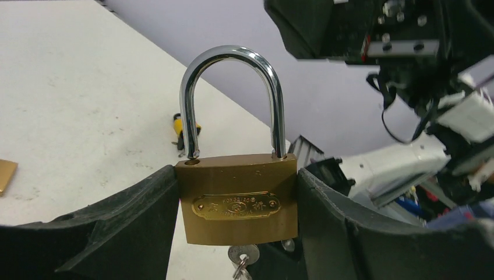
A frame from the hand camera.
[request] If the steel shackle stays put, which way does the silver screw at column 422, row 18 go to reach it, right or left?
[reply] Left
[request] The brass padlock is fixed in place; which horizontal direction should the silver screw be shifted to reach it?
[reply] Left
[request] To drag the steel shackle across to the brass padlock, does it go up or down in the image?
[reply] Down
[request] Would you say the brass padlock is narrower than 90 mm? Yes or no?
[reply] Yes
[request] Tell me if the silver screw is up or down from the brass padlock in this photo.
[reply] Up
